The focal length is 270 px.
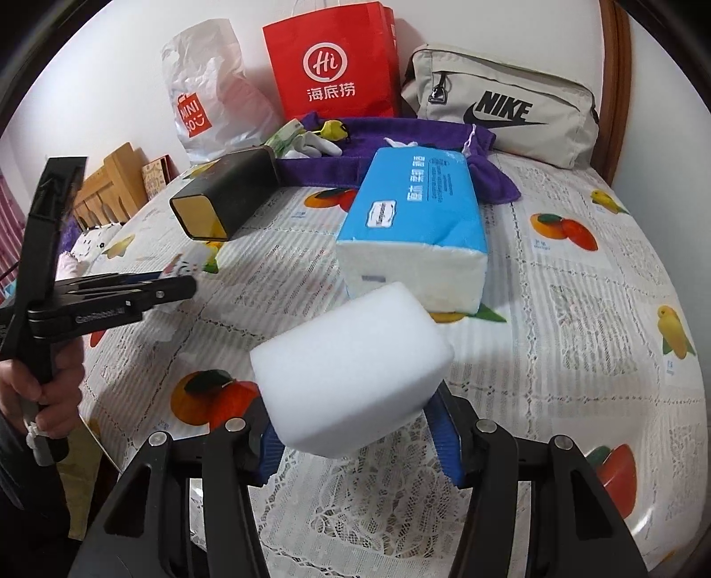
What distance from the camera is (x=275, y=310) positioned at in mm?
196

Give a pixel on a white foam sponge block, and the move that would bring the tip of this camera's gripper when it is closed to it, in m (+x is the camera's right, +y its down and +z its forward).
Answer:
[351, 369], offset (-0.003, -0.020, -0.065)

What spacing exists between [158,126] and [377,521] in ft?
3.60

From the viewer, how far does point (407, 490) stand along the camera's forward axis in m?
0.11

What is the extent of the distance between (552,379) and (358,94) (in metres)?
0.52

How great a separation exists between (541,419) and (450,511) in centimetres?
7.2

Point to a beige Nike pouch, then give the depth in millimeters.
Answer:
(502, 102), 305 millimeters

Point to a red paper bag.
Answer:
(333, 62)

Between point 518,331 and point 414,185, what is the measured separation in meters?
0.12

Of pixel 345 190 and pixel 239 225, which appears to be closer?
pixel 239 225

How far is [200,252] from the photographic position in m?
0.20

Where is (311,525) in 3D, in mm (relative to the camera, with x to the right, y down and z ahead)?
(-25, 112, 102)

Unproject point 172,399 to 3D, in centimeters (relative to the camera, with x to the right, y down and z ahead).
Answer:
(-13.7, 7.0, 15.4)

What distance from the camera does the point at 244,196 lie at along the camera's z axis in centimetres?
27.1

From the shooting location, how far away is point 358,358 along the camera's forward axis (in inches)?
2.62

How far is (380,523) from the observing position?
0.10 meters

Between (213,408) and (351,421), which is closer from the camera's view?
(351,421)

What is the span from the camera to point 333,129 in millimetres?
351

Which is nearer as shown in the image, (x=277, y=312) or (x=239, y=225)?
(x=277, y=312)

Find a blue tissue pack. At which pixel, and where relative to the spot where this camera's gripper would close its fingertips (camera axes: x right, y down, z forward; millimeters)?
[418, 227], offset (31, -79, 19)

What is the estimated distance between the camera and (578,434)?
0.353ft
